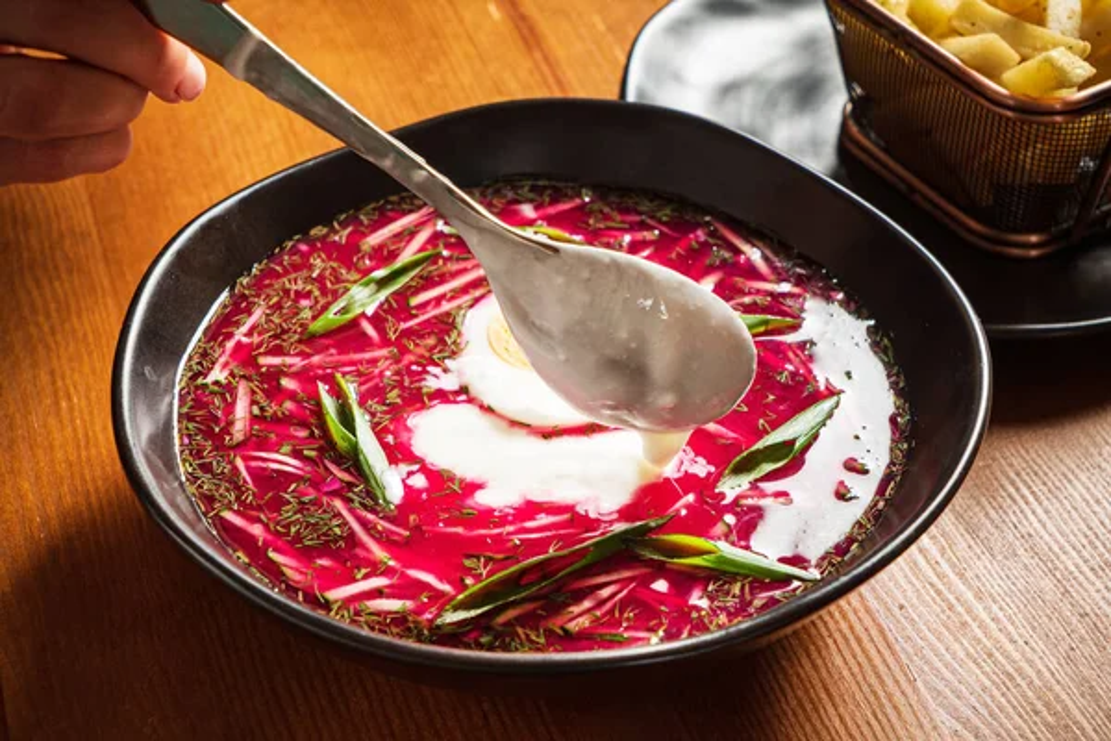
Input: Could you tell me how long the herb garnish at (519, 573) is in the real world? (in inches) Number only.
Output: 2.1
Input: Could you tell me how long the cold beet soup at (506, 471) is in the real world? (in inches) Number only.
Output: 6.5
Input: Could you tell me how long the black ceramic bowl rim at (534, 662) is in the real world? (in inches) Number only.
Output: 6.3
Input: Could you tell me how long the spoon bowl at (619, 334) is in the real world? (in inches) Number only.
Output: 2.8
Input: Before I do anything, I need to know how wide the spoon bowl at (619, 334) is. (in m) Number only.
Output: 0.037
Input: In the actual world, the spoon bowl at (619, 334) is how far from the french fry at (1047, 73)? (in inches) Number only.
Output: 5.5
